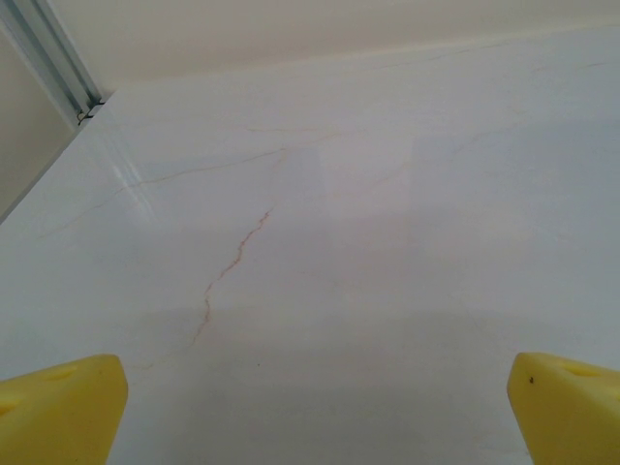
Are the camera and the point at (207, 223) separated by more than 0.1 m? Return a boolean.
True
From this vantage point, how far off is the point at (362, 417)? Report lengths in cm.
15.2
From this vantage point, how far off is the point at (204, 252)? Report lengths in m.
0.228
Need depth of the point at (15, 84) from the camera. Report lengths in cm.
38.7
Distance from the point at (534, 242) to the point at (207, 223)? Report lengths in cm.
19.0
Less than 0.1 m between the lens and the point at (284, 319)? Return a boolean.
False
